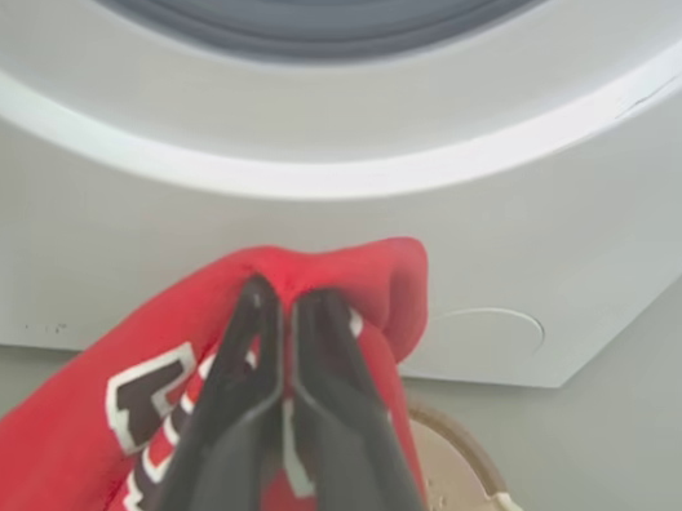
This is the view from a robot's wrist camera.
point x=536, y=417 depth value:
57.8 centimeters
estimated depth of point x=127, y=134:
34.3 centimeters
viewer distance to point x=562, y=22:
31.2 centimeters
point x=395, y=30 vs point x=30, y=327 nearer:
Point x=395, y=30
